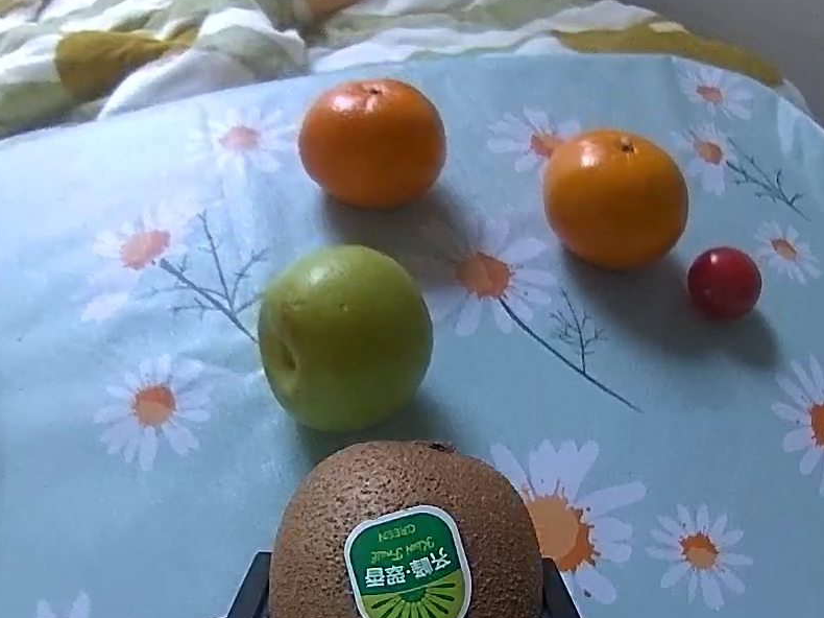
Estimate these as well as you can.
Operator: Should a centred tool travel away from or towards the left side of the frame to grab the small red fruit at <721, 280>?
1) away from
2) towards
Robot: 1
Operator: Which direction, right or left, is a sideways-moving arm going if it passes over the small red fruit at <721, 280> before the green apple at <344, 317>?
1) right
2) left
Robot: 2
